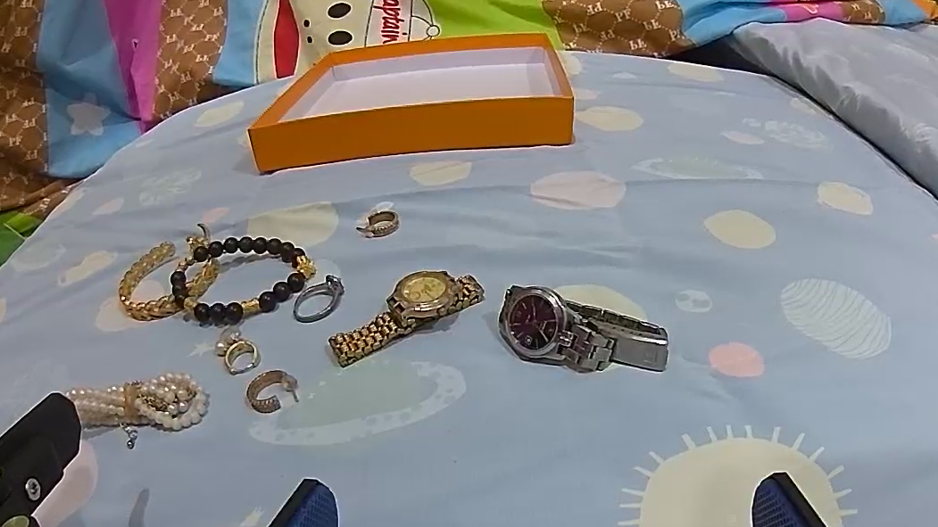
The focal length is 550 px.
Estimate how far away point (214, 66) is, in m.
0.511
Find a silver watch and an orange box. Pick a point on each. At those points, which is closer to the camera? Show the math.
Silver watch: at (545, 326), depth ≈ 18.8 cm
Orange box: at (486, 77), depth ≈ 44.2 cm
Compare the depths: 18.8 < 44.2
Answer: silver watch
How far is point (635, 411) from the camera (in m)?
0.174
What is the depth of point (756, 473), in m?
0.154
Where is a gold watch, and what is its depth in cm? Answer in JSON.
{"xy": [421, 298], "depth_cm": 19.9}
